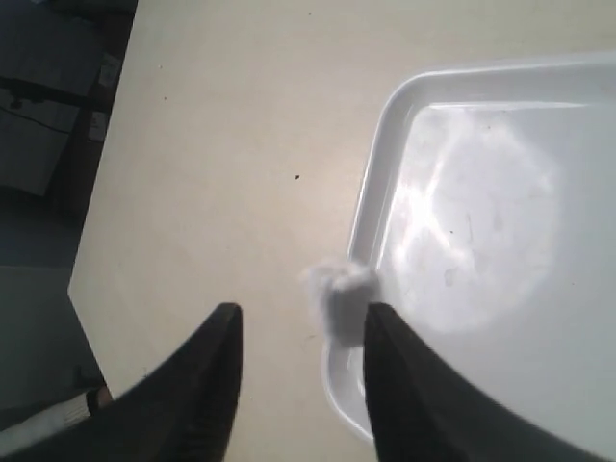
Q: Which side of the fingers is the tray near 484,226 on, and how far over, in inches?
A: Right: 3.2in.
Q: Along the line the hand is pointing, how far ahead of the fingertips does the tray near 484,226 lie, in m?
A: 0.098m.
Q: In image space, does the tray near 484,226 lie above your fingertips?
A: Yes.
